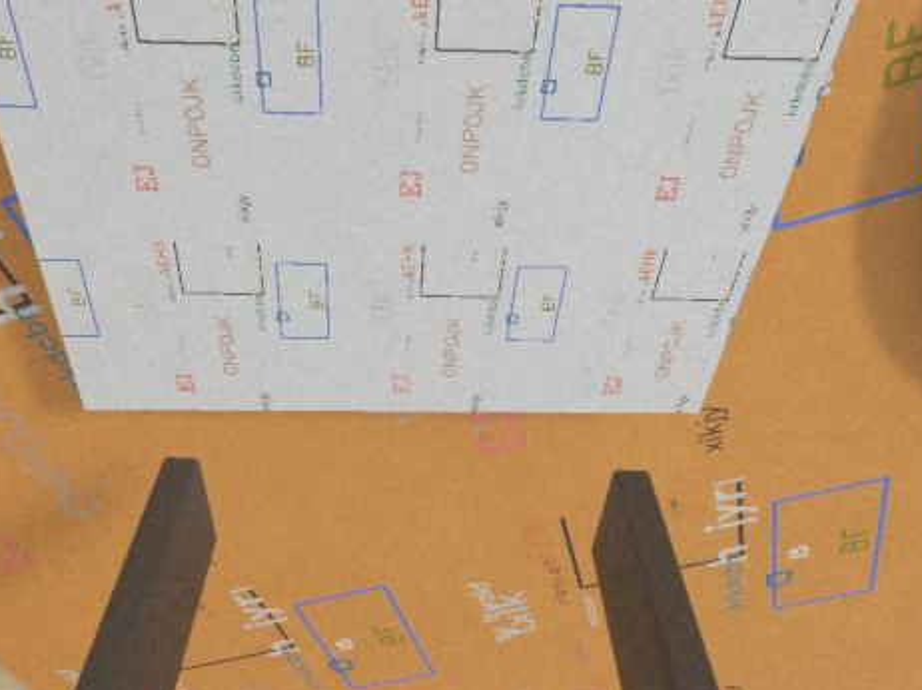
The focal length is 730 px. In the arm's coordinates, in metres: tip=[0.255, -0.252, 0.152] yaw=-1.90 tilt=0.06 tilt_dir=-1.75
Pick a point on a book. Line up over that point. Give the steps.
Book: at (400, 192)
Spot straight below the gripper: (393, 257)
Offset right in the image ≈ 0.001 m
Offset up in the image ≈ 0.017 m
Image right, in the arm's axes = (cos(yaw), sin(yaw)) = (cos(-1.90), sin(-1.90)) = (-0.323, -0.946)
Image up, in the arm's axes = (-sin(yaw), cos(yaw)) = (0.946, -0.323)
Move = offset right * image right + offset up * image up = 0.001 * (-0.323, -0.946) + 0.017 * (0.946, -0.323) = (0.016, -0.006) m
Goal = tip + move = (0.255, -0.252) + (0.016, -0.006) = (0.271, -0.258) m
Length of the move = sqrt(0.016^2 + (-0.006)^2) = 0.017 m
Lined up already (within 0.02 m)? 0.017 < 0.02, so yes
